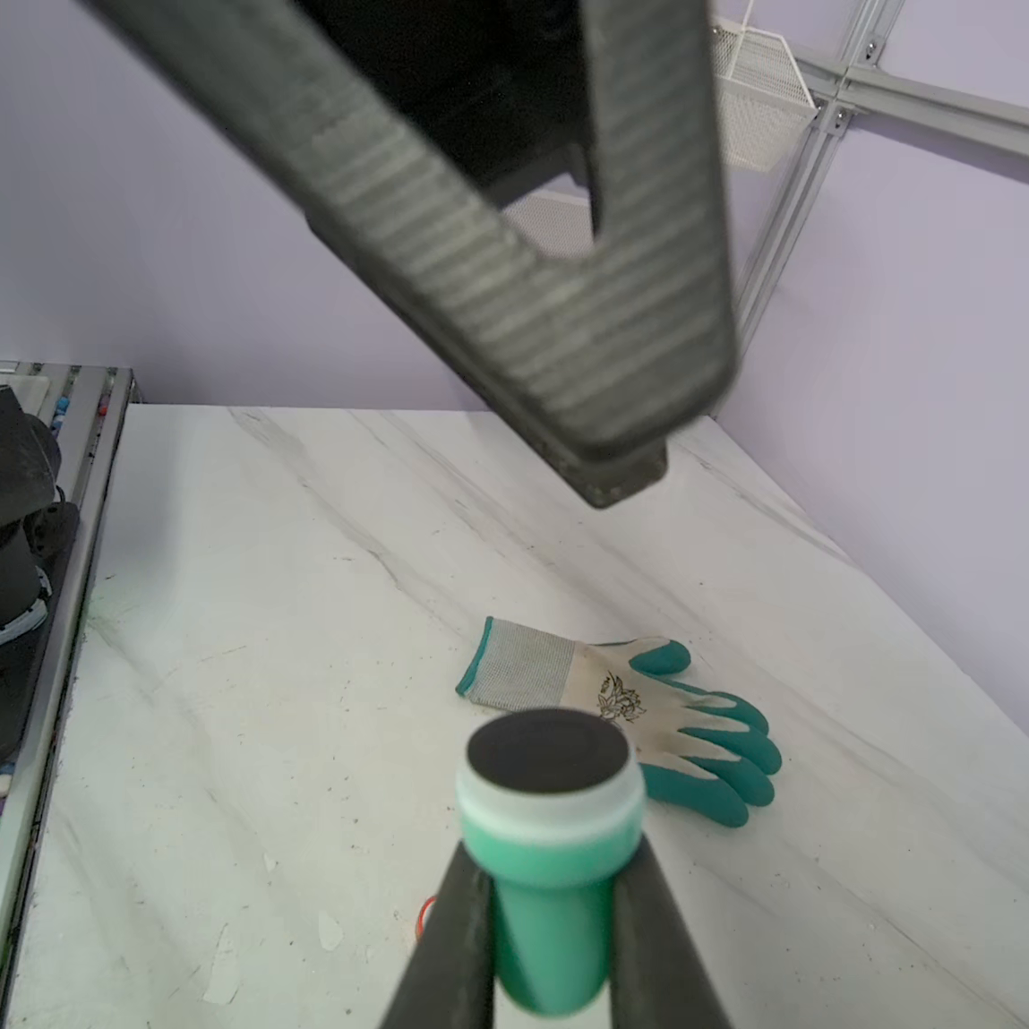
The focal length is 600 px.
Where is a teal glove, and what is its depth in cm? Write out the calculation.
Pixel: (707, 751)
Edges: (485, 624), (769, 775)
Size in the image = sqrt((769 - 485)^2 + (775 - 624)^2) = 322 px
Physical size ≈ 22.0 cm
Distance from the camera = focal length * physical size / size in the image = 600 * 22.0 / 322 = 41.0 cm
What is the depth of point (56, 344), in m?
0.575
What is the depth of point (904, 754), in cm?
47.9
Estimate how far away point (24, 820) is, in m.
0.303
